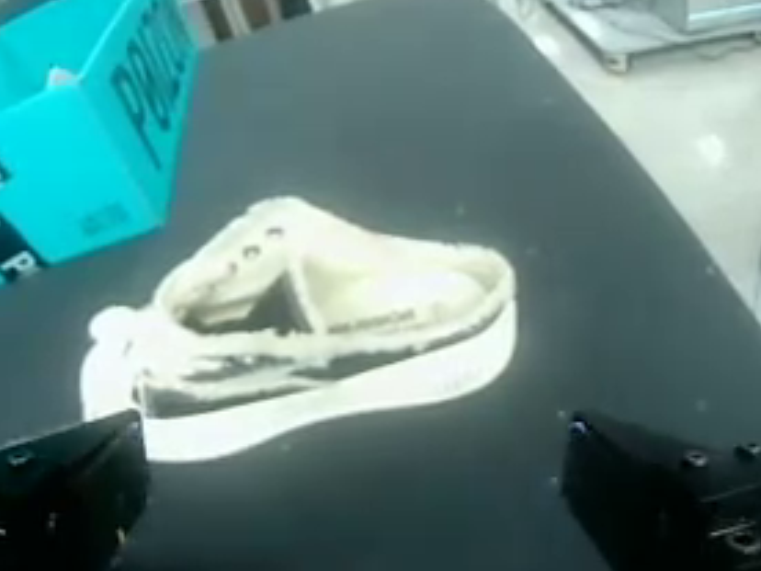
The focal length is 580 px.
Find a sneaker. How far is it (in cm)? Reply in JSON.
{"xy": [277, 346], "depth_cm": 25.3}
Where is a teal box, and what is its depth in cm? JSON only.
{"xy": [39, 161], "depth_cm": 42.8}
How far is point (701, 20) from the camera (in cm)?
165.2
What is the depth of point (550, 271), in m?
0.356
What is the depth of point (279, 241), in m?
0.309
